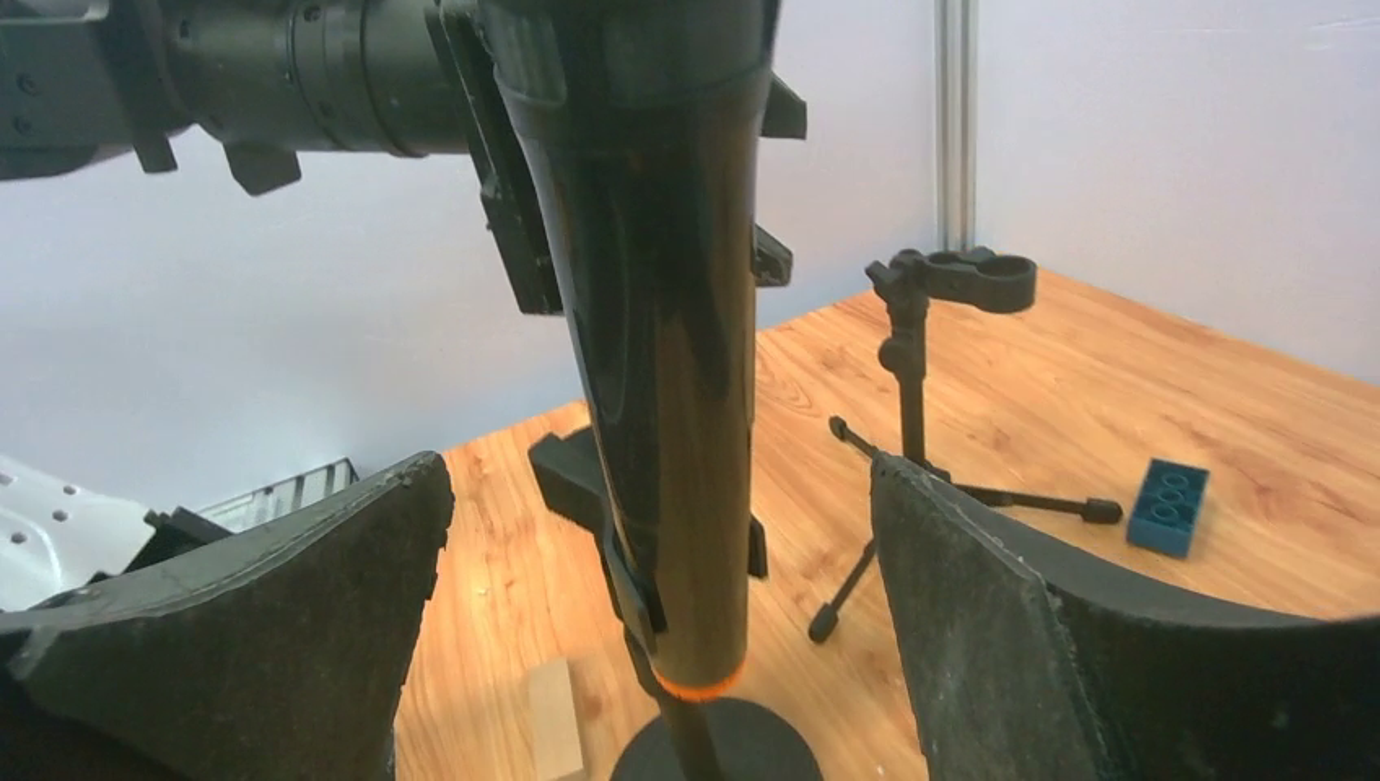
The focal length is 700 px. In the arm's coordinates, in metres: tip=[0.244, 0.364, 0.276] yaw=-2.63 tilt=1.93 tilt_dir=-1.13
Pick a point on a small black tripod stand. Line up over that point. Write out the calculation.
Small black tripod stand: at (975, 277)
Spot straight below the gripper: (655, 470)
Error right in the picture ≈ 0.141 m
Error up in the picture ≈ 0.208 m
Picture right, in the arm's axes = (cos(yaw), sin(yaw)) = (cos(-2.63), sin(-2.63)) = (-0.872, -0.490)
Picture up, in the arm's axes = (-sin(yaw), cos(yaw)) = (0.490, -0.872)
Move = error right × picture right + error up × picture up = 0.141 × (-0.872, -0.490) + 0.208 × (0.490, -0.872) = (-0.021, -0.250) m
New position = tip + move = (0.244, 0.364) + (-0.021, -0.250) = (0.223, 0.114) m
Distance to move = √((-0.021)² + (-0.250)²) = 0.251 m
Lined up before the move (within 0.02 m)? 0.251 ≥ 0.02, so no
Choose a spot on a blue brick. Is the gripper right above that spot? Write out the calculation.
Blue brick: at (1162, 527)
Spot straight below the gripper: (655, 470)
Error right in the picture ≈ 0.244 m
Error up in the picture ≈ 0.195 m (measured parallel to the ground, though from here the point appears below the landing spot)
Picture right, in the arm's axes = (cos(yaw), sin(yaw)) = (cos(-2.63), sin(-2.63)) = (-0.872, -0.490)
Picture up, in the arm's axes = (-sin(yaw), cos(yaw)) = (0.490, -0.872)
Move = error right × picture right + error up × picture up = 0.244 × (-0.872, -0.490) + 0.195 × (0.490, -0.872) = (-0.117, -0.290) m
New position = tip + move = (0.244, 0.364) + (-0.117, -0.290) = (0.127, 0.074) m
Distance to move = √((-0.117)² + (-0.290)²) = 0.313 m
Lined up (within 0.02 m)? 0.313 ≥ 0.02, so no
